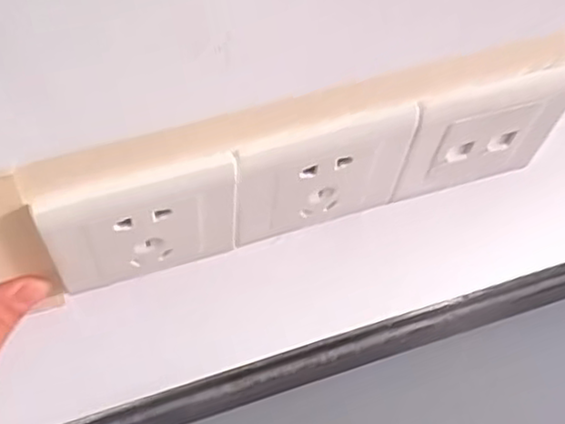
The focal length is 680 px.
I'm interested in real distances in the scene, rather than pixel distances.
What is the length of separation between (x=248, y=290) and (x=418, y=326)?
156 mm

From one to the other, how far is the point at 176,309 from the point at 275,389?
0.389 ft

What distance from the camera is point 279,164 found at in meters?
0.303

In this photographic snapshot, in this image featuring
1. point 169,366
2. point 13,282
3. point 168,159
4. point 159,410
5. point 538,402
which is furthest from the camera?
point 538,402

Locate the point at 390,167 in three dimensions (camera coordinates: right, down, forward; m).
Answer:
(0.053, -0.022, 0.339)

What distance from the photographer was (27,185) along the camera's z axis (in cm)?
25.7

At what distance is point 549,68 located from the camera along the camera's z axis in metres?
0.317

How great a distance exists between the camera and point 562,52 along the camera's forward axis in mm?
314

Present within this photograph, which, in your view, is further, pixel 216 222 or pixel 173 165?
pixel 216 222

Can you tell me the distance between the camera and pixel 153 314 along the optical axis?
2.049ft

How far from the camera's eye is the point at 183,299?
629mm

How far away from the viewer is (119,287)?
2.001 feet

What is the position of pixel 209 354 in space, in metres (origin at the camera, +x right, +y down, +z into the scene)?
(-0.068, 0.132, 0.634)

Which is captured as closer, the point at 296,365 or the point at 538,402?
the point at 296,365

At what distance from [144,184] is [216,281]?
0.358 meters

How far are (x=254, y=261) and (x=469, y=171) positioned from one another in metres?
0.299

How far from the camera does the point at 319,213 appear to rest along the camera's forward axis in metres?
0.355

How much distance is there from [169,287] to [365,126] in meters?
0.365

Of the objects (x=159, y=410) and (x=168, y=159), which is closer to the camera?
(x=168, y=159)

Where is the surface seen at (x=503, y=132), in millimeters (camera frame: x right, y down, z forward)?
(112, -40, 352)

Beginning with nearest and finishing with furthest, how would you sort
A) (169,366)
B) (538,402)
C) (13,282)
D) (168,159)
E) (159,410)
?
1. (168,159)
2. (13,282)
3. (159,410)
4. (169,366)
5. (538,402)

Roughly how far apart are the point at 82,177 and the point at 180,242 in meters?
0.071

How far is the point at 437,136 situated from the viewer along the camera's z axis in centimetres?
32.9
